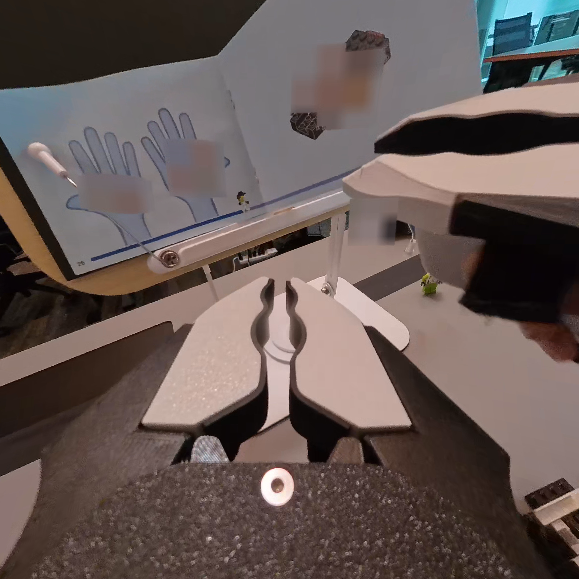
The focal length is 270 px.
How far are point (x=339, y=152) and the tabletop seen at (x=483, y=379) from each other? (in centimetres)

24.7 cm

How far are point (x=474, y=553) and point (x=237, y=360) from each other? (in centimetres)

6.1 cm

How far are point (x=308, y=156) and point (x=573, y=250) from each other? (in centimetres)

17.9 cm

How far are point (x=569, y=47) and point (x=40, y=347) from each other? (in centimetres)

357.9 cm

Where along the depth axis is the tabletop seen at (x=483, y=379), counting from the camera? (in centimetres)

26.2 cm

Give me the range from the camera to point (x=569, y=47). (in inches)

85.5 in

